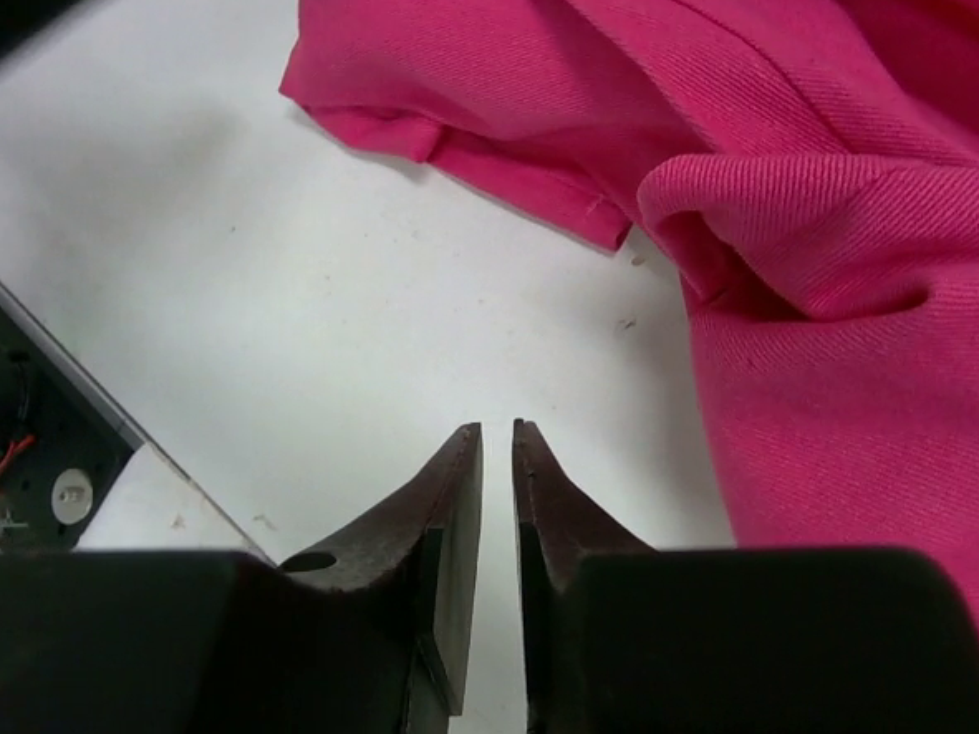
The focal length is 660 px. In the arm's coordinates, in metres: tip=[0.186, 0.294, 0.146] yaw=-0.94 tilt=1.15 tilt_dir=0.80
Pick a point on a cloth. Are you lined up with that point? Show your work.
Cloth: pixel (820, 125)
Going straight down, the gripper lands at: (615, 471)
Gap right in the picture ≈ 0.079 m
Gap up in the picture ≈ 0.084 m
Picture right, in the arm's axes = (cos(yaw), sin(yaw)) = (cos(-0.94), sin(-0.94)) = (0.590, -0.808)
Picture up, in the arm's axes = (-sin(yaw), cos(yaw)) = (0.808, 0.590)
Move = gap right · picture right + gap up · picture up = 0.079 · (0.590, -0.808) + 0.084 · (0.808, 0.590) = (0.114, -0.014) m
Target = tip + move = (0.186, 0.294) + (0.114, -0.014) = (0.300, 0.280) m
Length of the move = √(0.114² + (-0.014)²) = 0.115 m
Lined up (within 0.02 m)? 0.115 ≥ 0.02, so no
